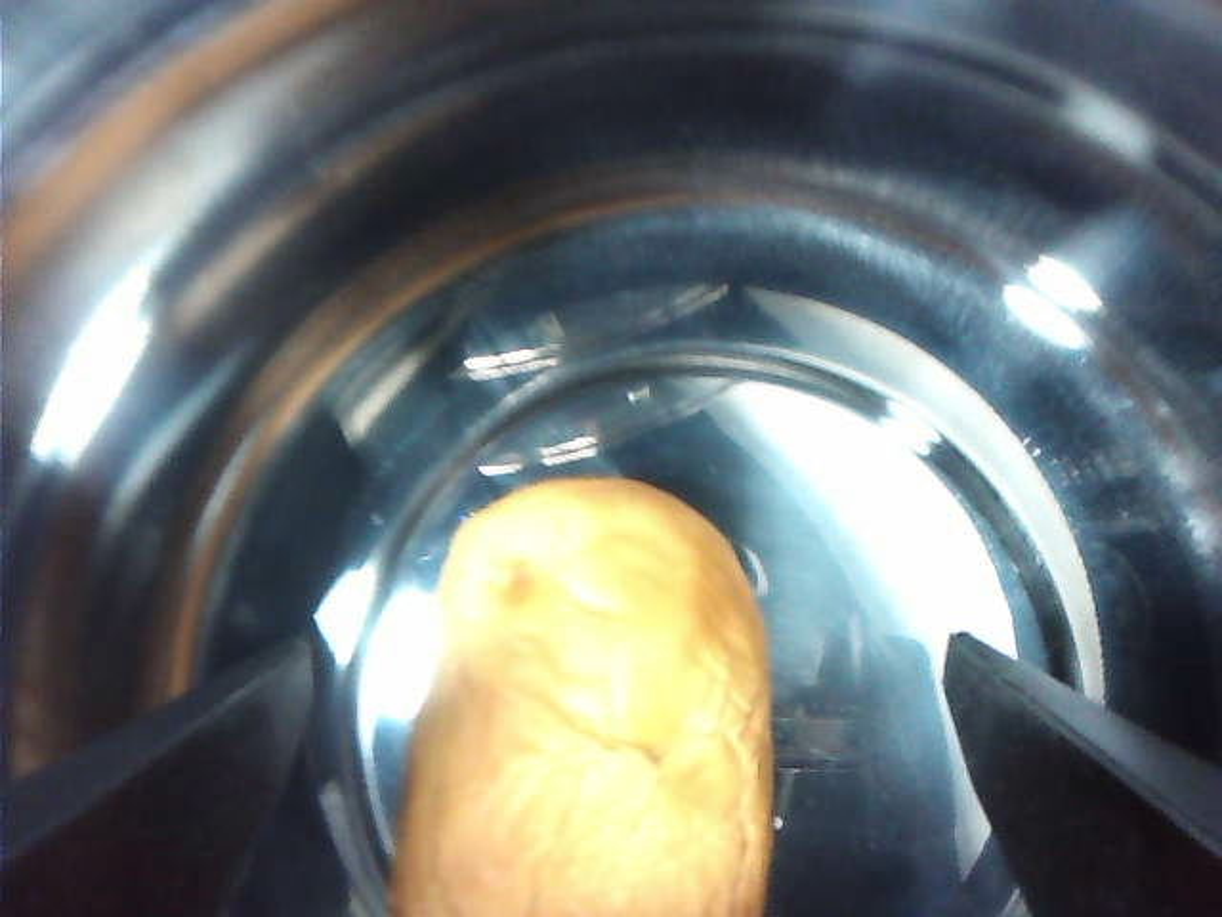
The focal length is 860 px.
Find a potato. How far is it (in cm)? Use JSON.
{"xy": [592, 778], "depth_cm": 10.3}
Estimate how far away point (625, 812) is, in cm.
10.3
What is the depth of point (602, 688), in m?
0.107
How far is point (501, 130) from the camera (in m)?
0.124
